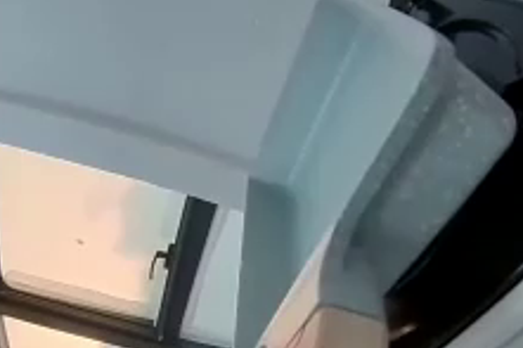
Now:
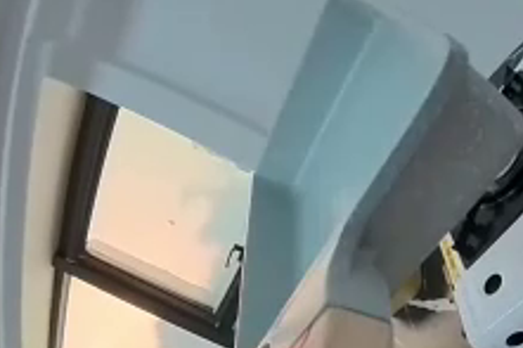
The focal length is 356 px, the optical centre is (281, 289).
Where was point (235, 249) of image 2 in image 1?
[158, 257]
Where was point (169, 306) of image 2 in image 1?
[104, 327]
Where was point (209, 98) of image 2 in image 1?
[64, 102]
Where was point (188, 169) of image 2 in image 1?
[83, 179]
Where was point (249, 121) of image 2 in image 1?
[128, 124]
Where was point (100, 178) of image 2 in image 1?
out of view
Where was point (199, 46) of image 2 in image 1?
[38, 42]
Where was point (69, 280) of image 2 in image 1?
out of view
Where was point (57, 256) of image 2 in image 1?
out of view
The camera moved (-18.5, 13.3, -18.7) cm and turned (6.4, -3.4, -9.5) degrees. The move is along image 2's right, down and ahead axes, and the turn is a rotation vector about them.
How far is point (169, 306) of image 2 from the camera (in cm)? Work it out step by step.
In image 1: (104, 327)
Lens distortion: too large to triangulate
Depth by eye ≈ 177.2 cm
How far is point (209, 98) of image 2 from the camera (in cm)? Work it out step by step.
In image 1: (64, 102)
Lens distortion: too large to triangulate
Depth by eye ≈ 98.7 cm
